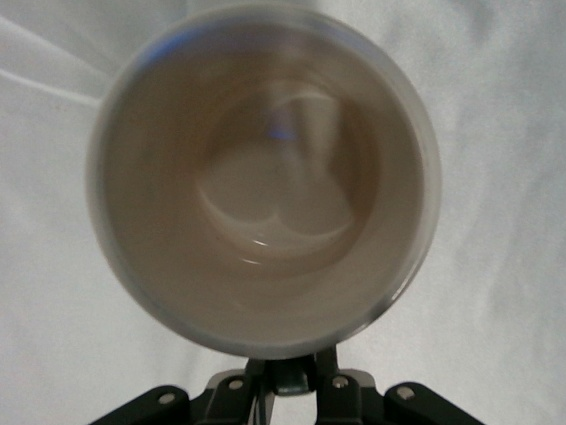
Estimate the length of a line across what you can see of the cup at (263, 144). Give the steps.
Actual size ≈ 10.5 cm
Opposite edges: (263, 6), (263, 358)
Size in pixels = 358 - 6 = 352 px
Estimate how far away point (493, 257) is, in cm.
26.1
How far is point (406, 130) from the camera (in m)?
0.218
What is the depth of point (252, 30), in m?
0.115
